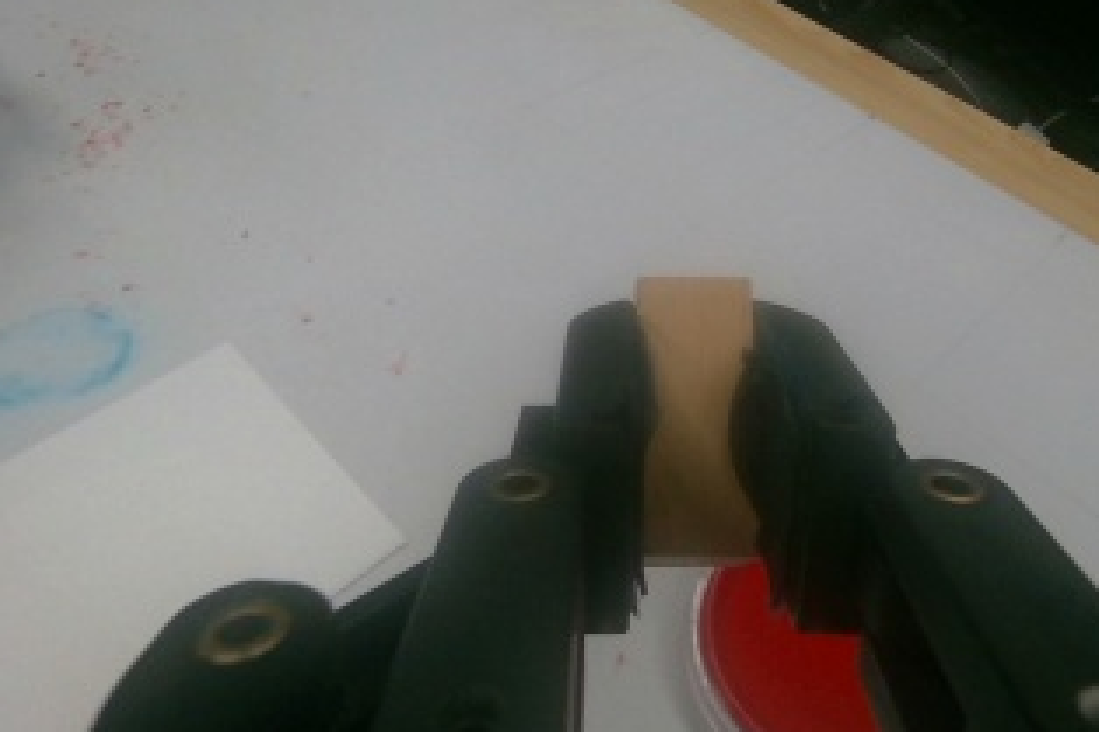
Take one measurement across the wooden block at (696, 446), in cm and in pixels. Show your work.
Physical size: about 3.8 cm
Edges: (694, 277), (698, 561)
Apparent size = sqrt((698 - 694)^2 + (561 - 277)^2) = 284 px
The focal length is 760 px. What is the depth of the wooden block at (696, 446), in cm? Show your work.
Depth = focal length * physical size / apparent size = 760 * 3.8 / 284 = 10.2 cm
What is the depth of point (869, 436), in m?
0.08
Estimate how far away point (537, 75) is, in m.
0.42
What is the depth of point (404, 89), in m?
0.40
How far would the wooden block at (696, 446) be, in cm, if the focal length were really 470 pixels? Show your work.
Depth = focal length * physical size / apparent size = 470 * 3.8 / 284 = 6.3 cm
